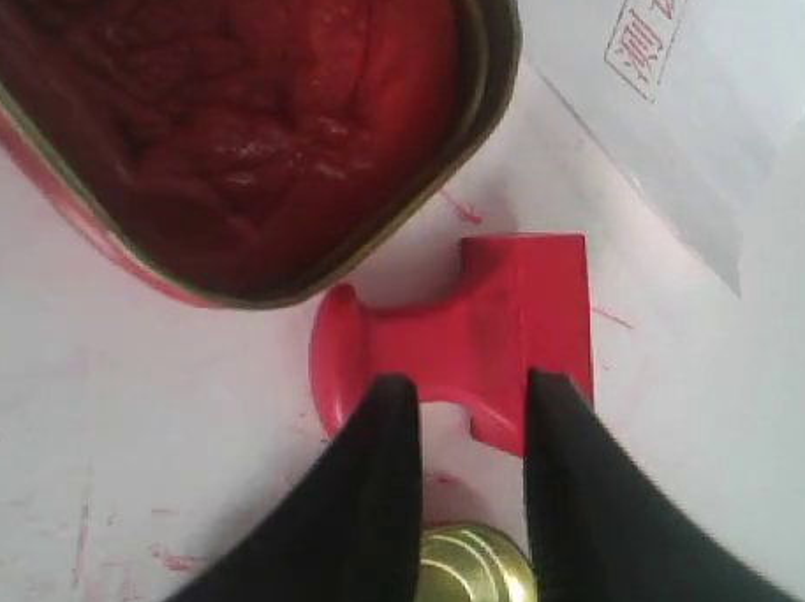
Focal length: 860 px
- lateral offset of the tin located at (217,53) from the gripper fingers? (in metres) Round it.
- 0.04 metres left
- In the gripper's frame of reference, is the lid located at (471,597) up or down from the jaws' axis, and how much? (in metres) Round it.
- 0.06 metres down
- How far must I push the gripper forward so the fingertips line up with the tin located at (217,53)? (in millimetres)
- 36 millimetres
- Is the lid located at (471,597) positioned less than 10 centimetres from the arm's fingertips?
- Yes
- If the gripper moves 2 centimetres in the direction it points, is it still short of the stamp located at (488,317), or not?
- Yes
